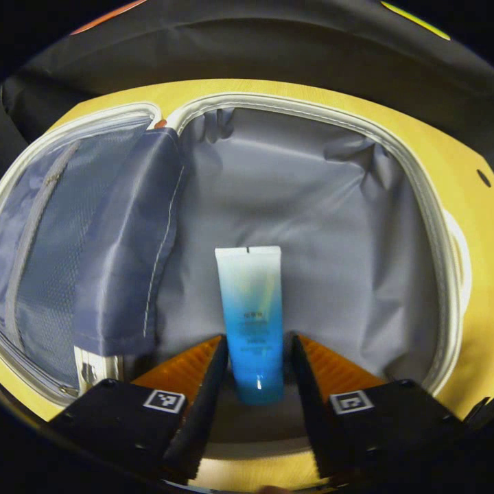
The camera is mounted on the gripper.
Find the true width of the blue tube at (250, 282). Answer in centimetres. 3.3 cm
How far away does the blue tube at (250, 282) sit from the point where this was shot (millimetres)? 116 mm
